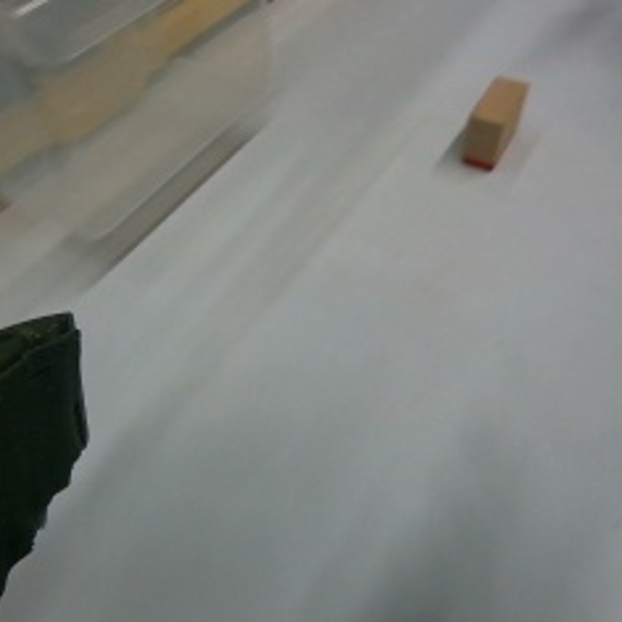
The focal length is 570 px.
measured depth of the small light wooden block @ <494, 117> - 0.23 meters
